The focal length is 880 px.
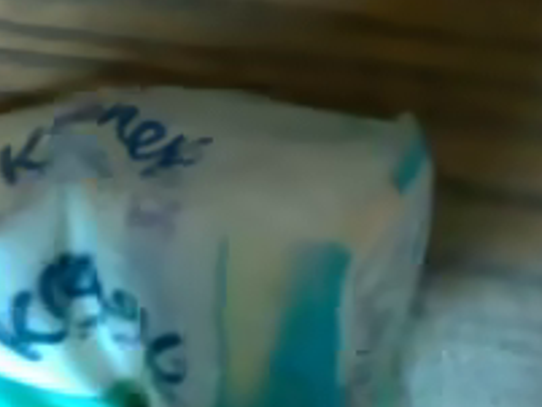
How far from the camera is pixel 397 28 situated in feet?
0.269

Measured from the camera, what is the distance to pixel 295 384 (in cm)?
7.8

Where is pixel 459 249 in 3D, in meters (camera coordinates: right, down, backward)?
(0.020, 0.005, -0.094)

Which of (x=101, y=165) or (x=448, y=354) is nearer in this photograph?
(x=101, y=165)

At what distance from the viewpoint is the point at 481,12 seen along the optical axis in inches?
3.15

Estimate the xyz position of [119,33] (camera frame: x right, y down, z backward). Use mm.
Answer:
(-15, -17, -87)

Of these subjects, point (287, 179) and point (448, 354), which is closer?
point (287, 179)

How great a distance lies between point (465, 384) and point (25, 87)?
0.197 ft

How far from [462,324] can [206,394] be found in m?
0.035

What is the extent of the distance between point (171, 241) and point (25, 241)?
0.014 metres

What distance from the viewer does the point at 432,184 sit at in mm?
90

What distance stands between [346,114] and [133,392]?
3.4 cm

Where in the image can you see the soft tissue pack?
(149, 268)

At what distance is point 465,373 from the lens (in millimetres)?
103

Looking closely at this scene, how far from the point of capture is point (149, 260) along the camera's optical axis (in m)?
0.076

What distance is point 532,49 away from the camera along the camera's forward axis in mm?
81

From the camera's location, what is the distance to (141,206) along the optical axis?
7.7 centimetres
